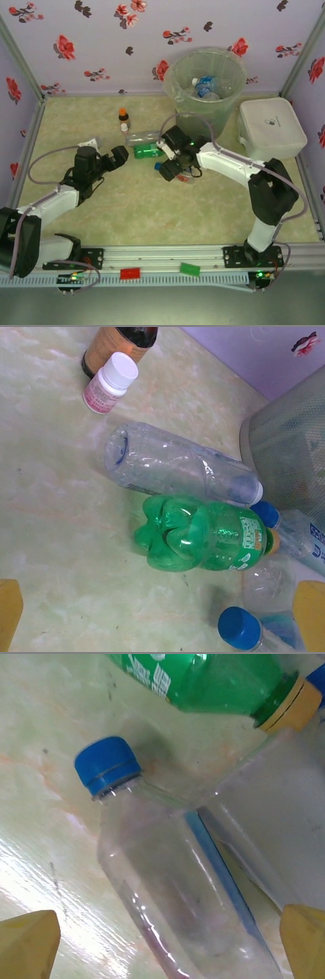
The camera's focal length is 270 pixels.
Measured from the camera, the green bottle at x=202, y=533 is 197 millimeters away.
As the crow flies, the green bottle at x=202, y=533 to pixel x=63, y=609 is 106 millimeters.
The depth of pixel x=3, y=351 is 209 millimeters.
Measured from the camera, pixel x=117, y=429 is 222 millimeters away.
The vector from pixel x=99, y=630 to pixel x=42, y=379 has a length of 200 millimeters.
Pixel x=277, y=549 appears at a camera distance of 291 millimeters.
